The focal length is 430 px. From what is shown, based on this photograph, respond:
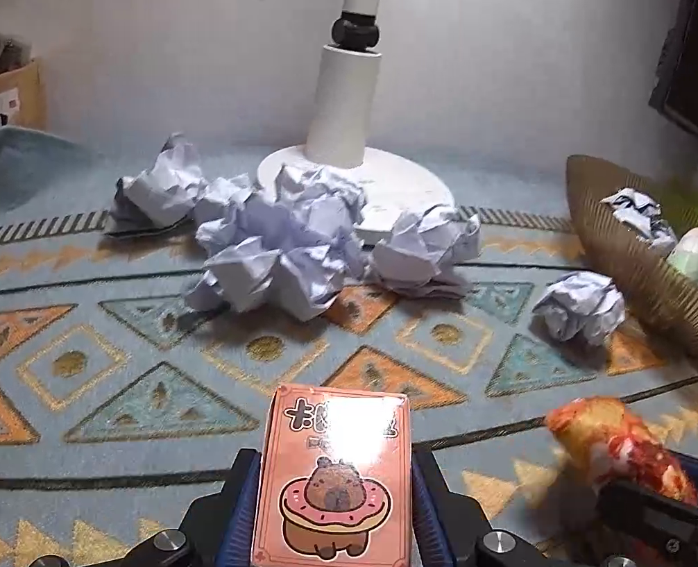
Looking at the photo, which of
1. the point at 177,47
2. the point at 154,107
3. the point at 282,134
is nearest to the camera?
the point at 177,47

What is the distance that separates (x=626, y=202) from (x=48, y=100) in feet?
1.780

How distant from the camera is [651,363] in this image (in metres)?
0.253

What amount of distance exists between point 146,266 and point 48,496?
5.89 inches

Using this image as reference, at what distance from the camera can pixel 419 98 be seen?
0.407 metres

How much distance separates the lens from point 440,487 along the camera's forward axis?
9.4 cm

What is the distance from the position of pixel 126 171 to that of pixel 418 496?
14.06 inches

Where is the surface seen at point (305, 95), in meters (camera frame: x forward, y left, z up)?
(0.380, 0.039, 0.181)

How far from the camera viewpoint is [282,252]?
0.197m

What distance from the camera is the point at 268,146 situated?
399 mm

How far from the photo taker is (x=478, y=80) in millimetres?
404

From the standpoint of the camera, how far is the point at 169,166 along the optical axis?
0.240 metres

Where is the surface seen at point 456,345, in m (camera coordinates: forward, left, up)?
(0.229, -0.060, -0.033)

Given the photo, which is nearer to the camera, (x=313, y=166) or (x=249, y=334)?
(x=249, y=334)

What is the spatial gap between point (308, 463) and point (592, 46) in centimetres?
53.5

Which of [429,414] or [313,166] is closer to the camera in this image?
[429,414]

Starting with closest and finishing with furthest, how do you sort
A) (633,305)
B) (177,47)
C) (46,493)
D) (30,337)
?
(46,493) → (30,337) → (633,305) → (177,47)

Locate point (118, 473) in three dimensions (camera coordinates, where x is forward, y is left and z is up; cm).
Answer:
(13.8, 9.2, -7.2)

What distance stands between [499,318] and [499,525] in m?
0.137

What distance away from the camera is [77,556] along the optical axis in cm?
10.7

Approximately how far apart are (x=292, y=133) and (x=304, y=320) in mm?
252

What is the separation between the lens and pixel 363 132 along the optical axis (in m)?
0.341

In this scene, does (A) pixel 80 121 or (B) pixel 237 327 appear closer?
(B) pixel 237 327
